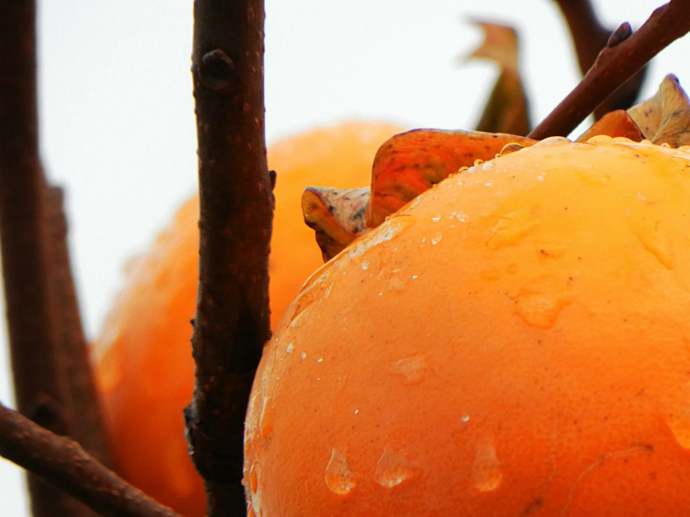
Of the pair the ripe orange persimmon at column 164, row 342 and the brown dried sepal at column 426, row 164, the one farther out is the ripe orange persimmon.
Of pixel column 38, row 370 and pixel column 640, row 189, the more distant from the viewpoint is pixel column 38, row 370.
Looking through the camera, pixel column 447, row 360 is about 15.2 centimetres away.
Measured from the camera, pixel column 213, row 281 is 16.9 centimetres away.
